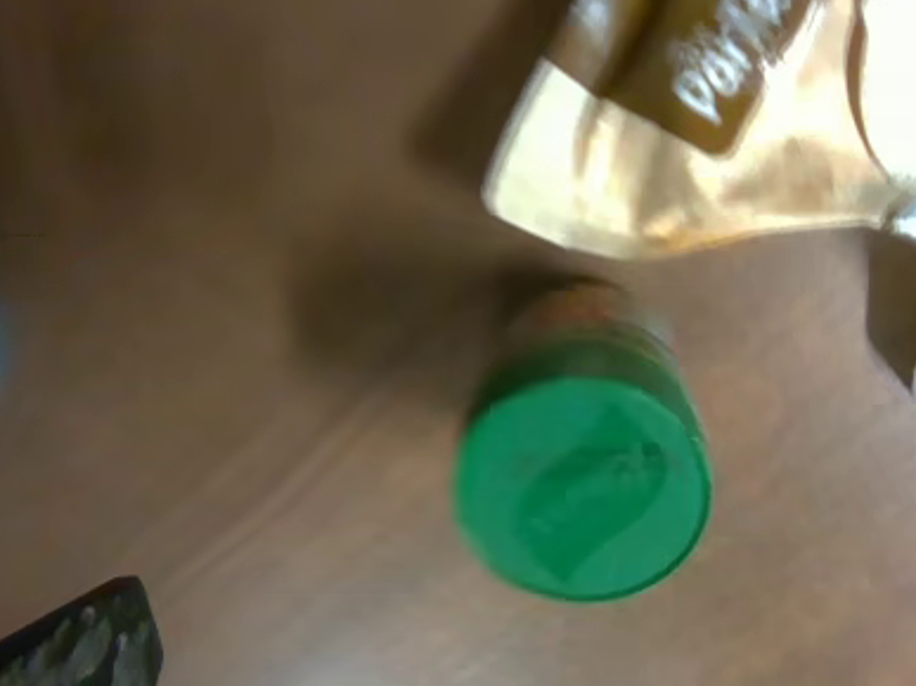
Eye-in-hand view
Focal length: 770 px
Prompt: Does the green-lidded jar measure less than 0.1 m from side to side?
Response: yes

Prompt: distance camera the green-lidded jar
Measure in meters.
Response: 0.189

